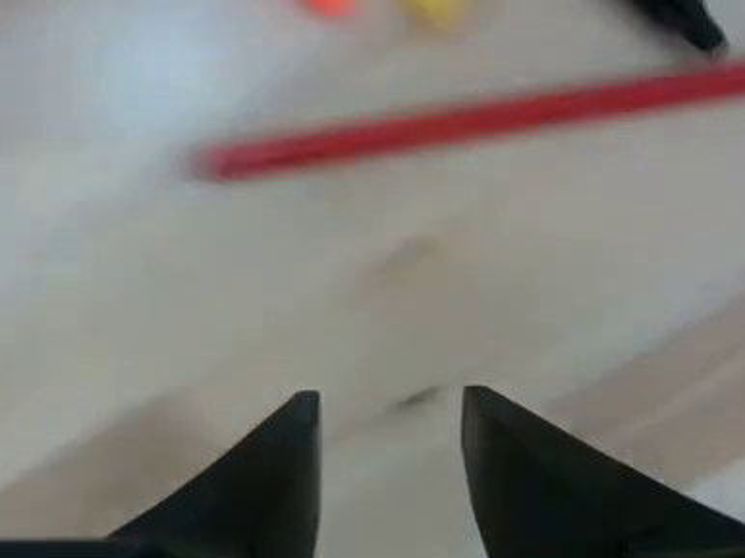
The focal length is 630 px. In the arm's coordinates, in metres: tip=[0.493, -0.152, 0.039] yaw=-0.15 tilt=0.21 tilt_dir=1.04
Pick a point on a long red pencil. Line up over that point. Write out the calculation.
Long red pencil: at (454, 124)
Where the gripper would land: (360, 363)
Offset right in the image ~ 0.020 m
Offset up in the image ~ 0.054 m
Image right, in the arm's axes = (cos(yaw), sin(yaw)) = (cos(-0.15), sin(-0.15)) = (0.989, -0.149)
Image up, in the arm's axes = (-sin(yaw), cos(yaw)) = (0.149, 0.989)
Move = offset right * image right + offset up * image up = 0.020 * (0.989, -0.149) + 0.054 * (0.149, 0.989) = (0.028, 0.050) m
Goal = tip + move = (0.493, -0.152) + (0.028, 0.050) = (0.521, -0.102) m
Distance to move = sqrt(0.028**2 + 0.050**2) = 0.057 m
Already lined up (within 0.02 m)? 0.057 >= 0.02, so no
